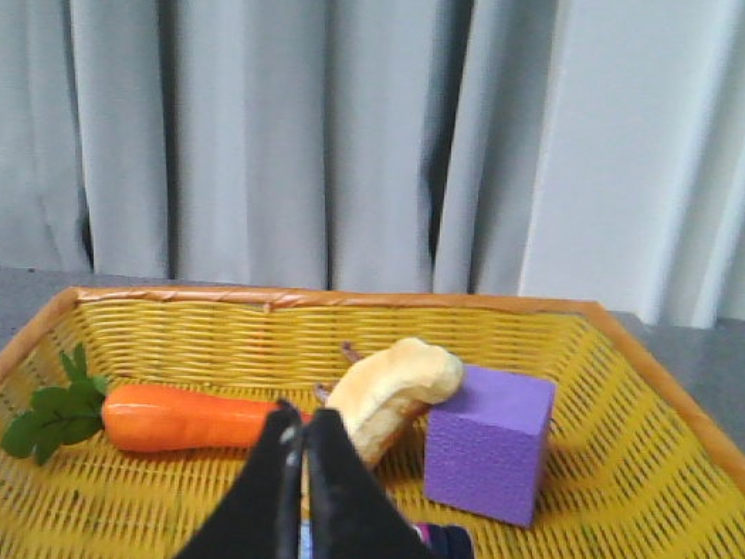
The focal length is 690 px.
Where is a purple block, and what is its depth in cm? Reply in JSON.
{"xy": [486, 449], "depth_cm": 37.2}
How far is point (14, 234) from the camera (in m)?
0.700
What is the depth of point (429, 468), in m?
0.391
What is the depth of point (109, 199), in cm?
67.4
